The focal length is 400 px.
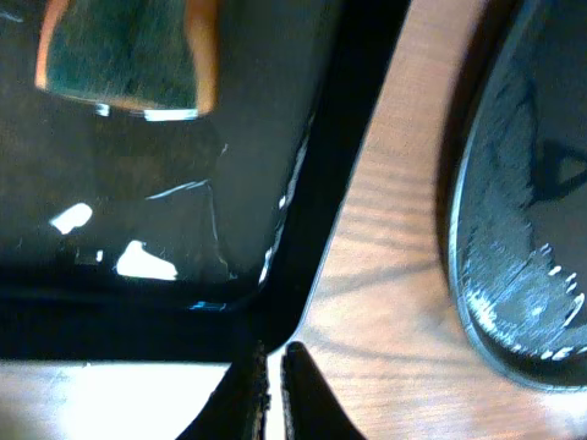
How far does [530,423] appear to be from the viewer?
34.8 cm

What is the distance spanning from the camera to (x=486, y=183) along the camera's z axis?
0.692 feet

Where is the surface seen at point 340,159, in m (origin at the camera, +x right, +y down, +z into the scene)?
(0.017, -0.022, 0.148)

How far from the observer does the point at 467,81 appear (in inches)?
7.36

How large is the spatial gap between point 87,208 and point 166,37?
75mm

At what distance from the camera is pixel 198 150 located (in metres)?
0.156

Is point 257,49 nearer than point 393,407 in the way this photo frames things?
Yes

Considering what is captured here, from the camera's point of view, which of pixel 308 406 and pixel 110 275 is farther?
pixel 110 275

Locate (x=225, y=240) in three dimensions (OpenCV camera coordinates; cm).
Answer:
(-3.0, 0.9, 17.5)

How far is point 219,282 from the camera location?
0.183 meters

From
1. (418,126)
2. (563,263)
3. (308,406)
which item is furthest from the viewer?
(563,263)

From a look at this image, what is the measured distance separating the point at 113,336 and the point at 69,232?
4.4 centimetres

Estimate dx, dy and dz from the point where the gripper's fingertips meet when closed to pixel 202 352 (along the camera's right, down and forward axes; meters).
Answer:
(-0.031, 0.018, 0.059)

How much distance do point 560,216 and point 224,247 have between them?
20.2 cm

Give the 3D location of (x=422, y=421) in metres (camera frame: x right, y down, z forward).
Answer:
(0.094, 0.147, 0.293)

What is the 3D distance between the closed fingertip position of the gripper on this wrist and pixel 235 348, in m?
0.073

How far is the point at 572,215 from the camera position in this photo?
0.246m

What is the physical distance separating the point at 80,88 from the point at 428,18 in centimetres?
13.8

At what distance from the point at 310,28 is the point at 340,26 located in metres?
0.012

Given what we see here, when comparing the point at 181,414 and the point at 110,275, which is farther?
the point at 181,414

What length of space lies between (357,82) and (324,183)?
0.039 metres

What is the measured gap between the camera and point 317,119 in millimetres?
164

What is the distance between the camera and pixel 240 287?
0.187 meters

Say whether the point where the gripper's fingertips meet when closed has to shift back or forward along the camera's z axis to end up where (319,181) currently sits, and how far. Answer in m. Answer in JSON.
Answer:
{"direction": "forward", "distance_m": 0.065}

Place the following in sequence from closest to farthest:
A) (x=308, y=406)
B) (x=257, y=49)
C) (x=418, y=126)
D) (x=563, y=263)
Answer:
(x=308, y=406)
(x=257, y=49)
(x=418, y=126)
(x=563, y=263)

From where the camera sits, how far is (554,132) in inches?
8.40

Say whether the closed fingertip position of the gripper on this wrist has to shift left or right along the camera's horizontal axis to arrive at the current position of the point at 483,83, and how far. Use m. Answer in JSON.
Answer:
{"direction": "right", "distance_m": 0.087}
